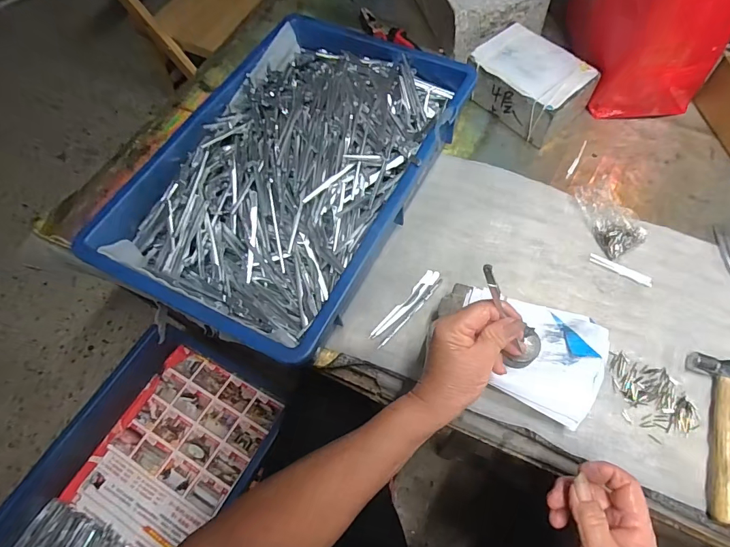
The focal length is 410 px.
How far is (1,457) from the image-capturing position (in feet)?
2.98

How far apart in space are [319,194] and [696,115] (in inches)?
20.65

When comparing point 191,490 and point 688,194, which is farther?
point 191,490

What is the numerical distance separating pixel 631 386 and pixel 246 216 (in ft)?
1.47

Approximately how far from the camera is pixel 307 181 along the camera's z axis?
0.47m

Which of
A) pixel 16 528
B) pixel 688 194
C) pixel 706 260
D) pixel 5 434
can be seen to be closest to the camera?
pixel 706 260

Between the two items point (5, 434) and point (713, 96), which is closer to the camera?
point (713, 96)

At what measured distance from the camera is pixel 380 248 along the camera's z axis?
1.618 feet

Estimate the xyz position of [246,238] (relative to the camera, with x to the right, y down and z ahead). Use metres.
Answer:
(-0.127, -0.037, 0.469)

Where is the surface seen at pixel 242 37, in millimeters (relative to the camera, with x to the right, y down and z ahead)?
(-191, -374, 705)

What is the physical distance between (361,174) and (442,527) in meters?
0.73

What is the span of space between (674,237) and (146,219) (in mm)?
612

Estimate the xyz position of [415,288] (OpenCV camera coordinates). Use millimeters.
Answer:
(60, 18, 466)

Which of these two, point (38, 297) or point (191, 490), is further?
point (38, 297)

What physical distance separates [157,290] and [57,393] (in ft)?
2.37

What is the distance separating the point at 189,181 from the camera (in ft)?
1.53

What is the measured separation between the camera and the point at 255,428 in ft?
2.21

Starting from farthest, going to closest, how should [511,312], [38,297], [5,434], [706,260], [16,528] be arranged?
[38,297], [5,434], [16,528], [706,260], [511,312]

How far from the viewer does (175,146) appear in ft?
1.66

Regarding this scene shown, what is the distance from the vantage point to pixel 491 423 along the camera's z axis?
388 mm

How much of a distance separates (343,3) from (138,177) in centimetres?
45.0

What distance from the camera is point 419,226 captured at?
49.6 cm

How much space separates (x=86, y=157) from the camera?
131.0 cm
